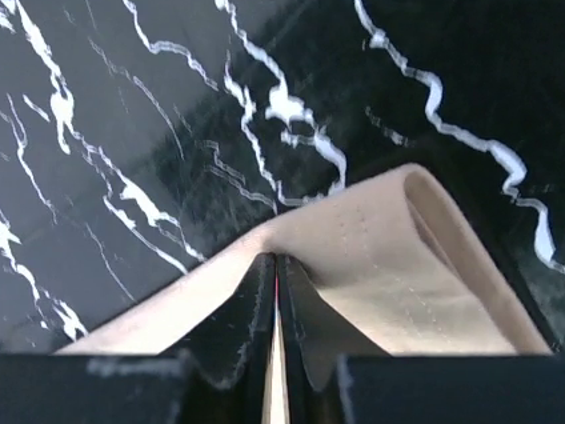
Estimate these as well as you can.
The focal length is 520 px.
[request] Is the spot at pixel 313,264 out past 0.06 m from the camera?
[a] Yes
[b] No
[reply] [a]
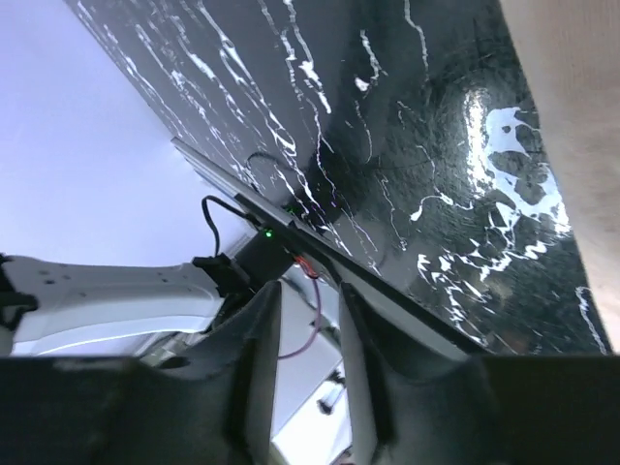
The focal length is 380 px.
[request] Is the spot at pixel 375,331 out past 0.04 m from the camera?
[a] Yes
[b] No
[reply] [a]
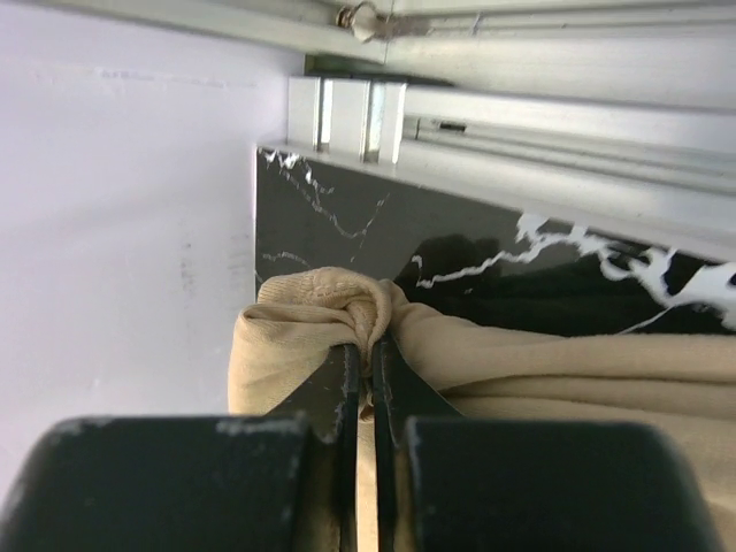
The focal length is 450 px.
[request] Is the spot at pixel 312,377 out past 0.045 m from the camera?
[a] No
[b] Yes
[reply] [b]
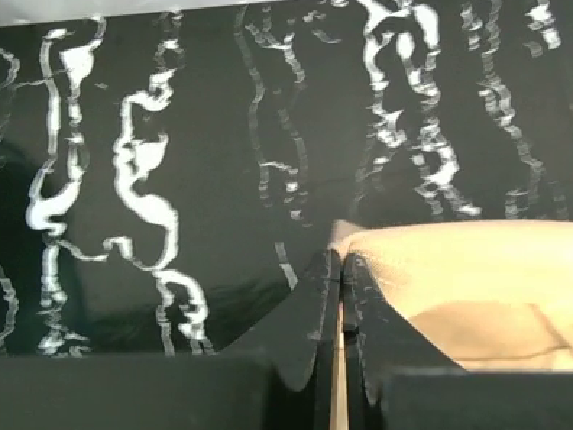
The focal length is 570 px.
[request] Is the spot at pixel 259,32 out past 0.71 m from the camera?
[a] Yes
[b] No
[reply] [b]
